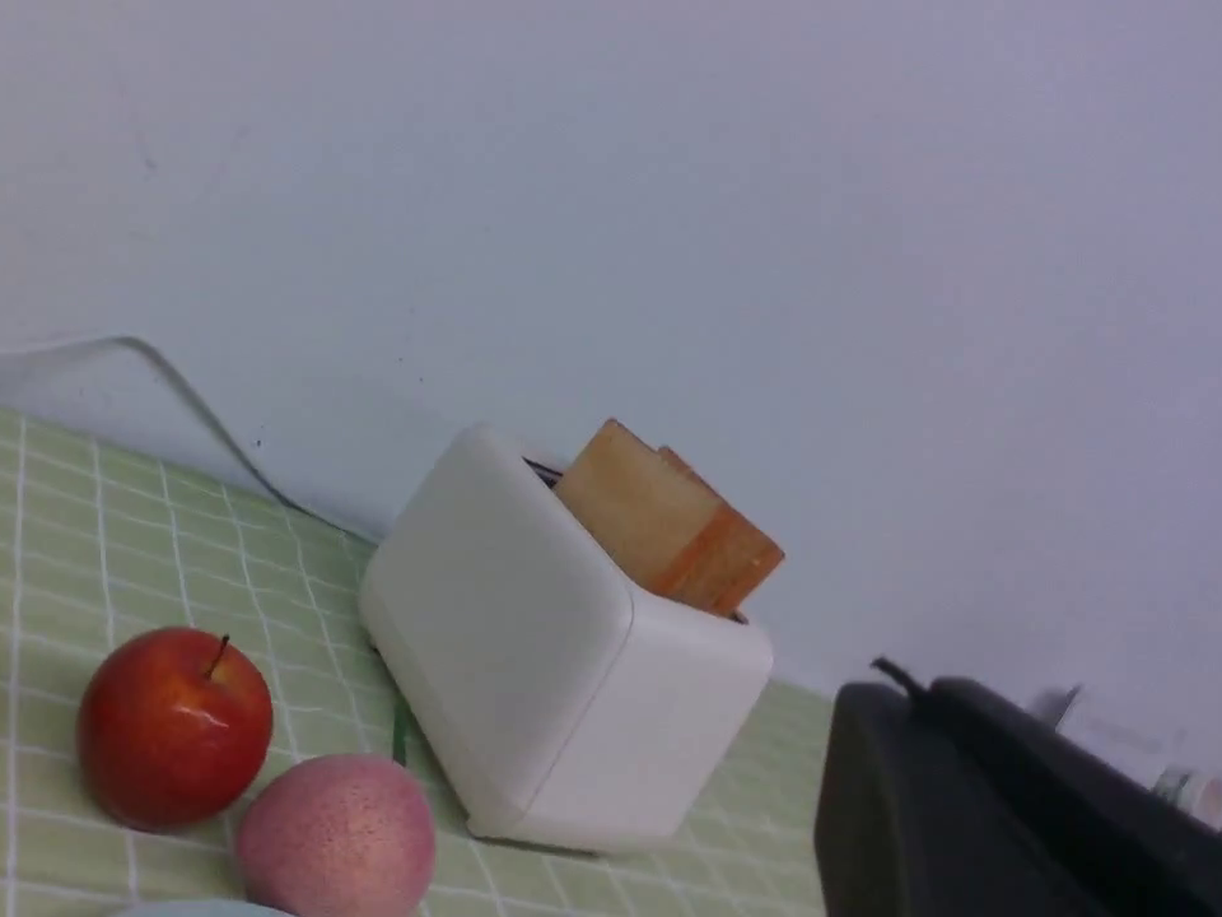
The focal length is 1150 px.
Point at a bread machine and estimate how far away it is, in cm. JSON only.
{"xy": [532, 662], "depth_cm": 58.5}
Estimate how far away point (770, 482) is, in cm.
103.0
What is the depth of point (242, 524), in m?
0.800
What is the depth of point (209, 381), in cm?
82.7
